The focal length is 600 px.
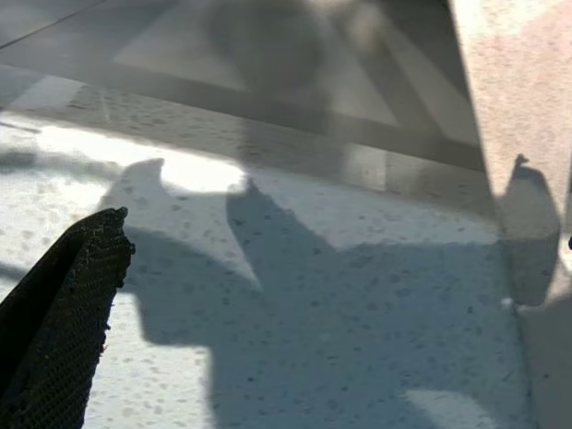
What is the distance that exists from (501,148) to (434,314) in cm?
5.8

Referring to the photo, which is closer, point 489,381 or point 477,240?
point 477,240

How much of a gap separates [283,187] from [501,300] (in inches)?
3.03

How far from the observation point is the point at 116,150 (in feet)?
0.558

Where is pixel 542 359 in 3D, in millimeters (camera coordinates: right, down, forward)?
(83, 47, 188)

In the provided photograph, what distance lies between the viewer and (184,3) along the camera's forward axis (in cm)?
43.3

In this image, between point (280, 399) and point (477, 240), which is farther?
point (280, 399)

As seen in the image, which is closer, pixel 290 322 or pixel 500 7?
pixel 500 7

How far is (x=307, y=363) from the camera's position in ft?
0.655

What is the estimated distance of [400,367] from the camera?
19.8 centimetres

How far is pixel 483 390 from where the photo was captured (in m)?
0.200

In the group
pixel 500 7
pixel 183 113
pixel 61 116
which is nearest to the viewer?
pixel 500 7

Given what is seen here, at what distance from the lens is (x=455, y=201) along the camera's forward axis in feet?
0.582

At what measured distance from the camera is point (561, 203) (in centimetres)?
16.3

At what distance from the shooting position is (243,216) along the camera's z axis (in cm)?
17.7

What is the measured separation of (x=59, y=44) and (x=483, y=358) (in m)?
0.237

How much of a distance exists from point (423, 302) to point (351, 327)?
0.95 inches

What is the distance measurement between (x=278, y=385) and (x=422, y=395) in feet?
0.164

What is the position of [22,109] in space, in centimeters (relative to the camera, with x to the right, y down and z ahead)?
(-7.5, -3.0, 17.2)

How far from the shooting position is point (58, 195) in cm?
17.7

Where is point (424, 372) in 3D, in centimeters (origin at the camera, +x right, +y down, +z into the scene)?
(4.7, 5.3, 19.8)

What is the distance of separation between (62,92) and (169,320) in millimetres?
79

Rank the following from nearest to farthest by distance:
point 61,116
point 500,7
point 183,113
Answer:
point 500,7, point 61,116, point 183,113
